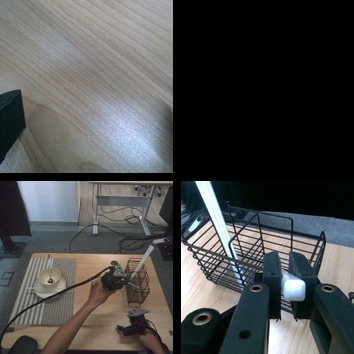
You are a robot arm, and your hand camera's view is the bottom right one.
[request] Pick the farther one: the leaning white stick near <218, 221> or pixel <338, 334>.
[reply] leaning white stick near <218, 221>
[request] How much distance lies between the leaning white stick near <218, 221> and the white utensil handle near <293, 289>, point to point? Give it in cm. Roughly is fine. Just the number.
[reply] 23
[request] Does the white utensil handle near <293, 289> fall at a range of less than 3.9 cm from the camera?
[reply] No
